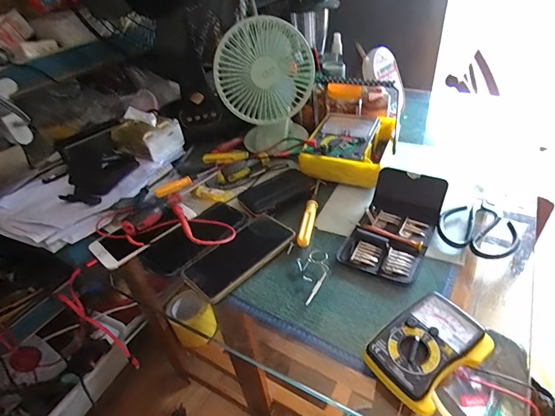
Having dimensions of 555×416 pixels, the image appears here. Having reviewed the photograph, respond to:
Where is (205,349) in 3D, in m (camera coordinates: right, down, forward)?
(-0.194, 0.384, 0.963)

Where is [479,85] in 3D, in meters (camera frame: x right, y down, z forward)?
(0.683, -0.413, 1.176)

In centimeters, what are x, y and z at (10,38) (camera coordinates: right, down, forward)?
(-51.8, -32.8, 69.6)

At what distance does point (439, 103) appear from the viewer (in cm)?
122.3

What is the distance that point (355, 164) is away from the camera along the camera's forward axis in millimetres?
585

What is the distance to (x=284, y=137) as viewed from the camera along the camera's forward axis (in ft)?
2.324

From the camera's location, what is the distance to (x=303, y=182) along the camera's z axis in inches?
24.46

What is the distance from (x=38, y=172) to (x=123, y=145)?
0.158 meters

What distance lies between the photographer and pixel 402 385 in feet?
1.068

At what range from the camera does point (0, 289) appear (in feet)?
2.732

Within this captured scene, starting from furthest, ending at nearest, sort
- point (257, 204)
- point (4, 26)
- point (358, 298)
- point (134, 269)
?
1. point (134, 269)
2. point (4, 26)
3. point (257, 204)
4. point (358, 298)

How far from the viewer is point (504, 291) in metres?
1.182

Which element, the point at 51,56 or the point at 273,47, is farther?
the point at 51,56

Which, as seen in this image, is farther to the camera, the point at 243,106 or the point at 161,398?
the point at 161,398

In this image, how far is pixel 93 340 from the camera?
3.189 feet

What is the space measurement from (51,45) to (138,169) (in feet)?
0.995

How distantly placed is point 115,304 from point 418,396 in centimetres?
86.4

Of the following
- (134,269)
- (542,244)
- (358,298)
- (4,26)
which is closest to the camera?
(358,298)

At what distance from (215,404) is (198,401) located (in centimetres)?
5.2

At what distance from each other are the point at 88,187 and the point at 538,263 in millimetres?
1412

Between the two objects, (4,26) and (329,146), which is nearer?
(329,146)

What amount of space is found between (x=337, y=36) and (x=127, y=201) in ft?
1.924

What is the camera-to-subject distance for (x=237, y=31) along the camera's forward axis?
570mm
